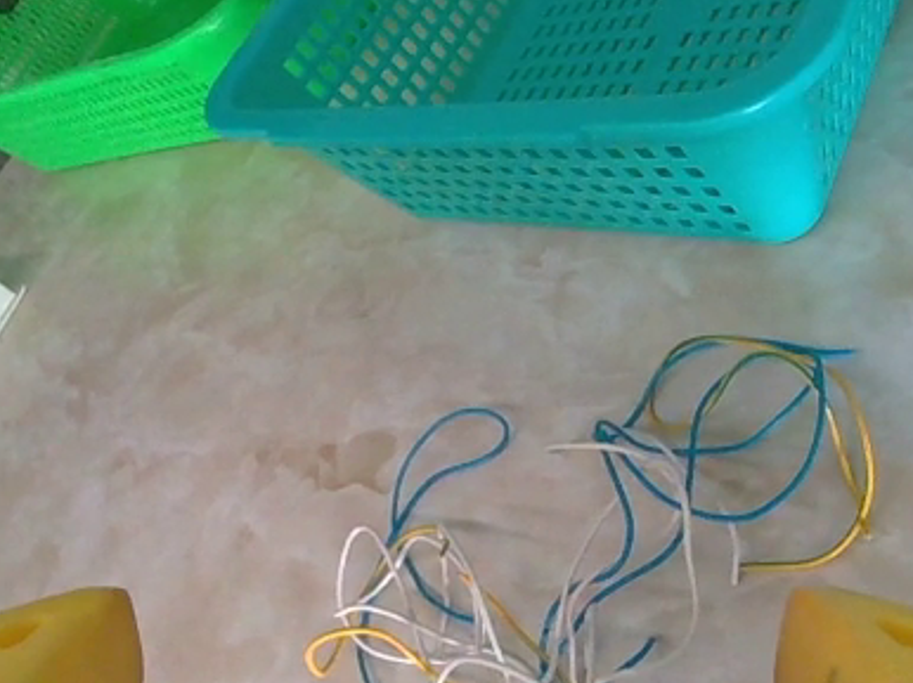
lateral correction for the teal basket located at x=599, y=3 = Right.
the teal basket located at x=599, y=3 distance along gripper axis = 0.41 m.
